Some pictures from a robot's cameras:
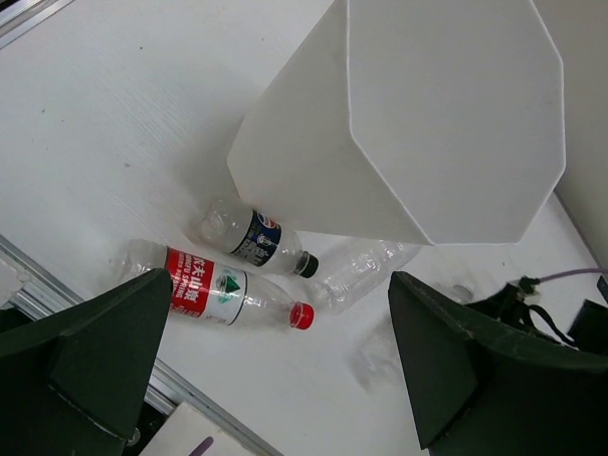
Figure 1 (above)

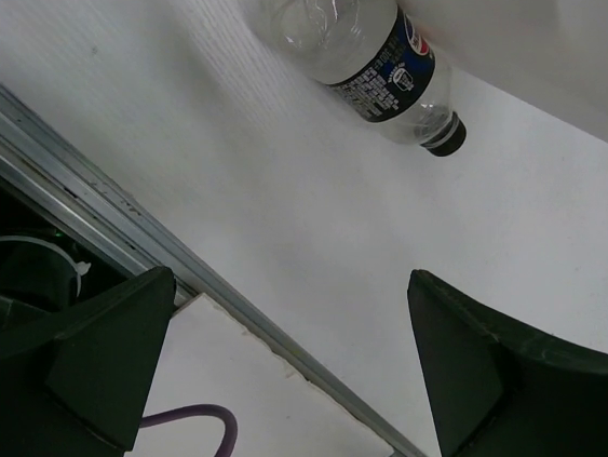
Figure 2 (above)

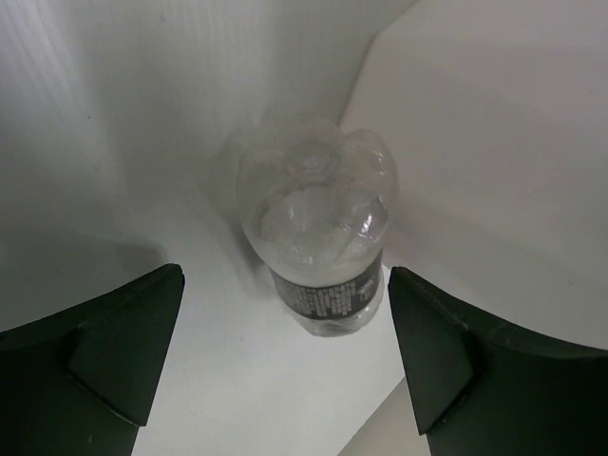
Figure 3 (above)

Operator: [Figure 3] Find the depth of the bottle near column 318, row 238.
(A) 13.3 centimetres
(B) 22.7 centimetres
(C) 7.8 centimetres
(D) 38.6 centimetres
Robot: A
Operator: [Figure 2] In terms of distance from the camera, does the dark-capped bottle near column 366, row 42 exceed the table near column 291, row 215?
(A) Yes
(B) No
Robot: B
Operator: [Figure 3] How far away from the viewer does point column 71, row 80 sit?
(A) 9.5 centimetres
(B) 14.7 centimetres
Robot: A
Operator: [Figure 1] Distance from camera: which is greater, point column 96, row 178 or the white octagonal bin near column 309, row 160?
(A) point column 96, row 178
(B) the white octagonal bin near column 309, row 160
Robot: A
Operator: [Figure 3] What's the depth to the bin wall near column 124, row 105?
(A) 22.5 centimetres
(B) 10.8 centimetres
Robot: B
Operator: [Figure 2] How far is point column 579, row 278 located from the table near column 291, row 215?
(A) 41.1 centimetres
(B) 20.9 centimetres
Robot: A
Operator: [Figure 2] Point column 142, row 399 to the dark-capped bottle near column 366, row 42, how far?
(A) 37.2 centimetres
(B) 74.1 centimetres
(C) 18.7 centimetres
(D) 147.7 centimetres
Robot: C
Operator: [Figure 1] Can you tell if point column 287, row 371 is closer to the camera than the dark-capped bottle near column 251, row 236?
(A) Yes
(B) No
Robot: B
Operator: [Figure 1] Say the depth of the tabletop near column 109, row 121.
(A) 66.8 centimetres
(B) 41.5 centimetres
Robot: B
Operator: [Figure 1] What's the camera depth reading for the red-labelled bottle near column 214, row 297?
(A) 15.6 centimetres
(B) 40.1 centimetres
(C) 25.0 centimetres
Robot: B
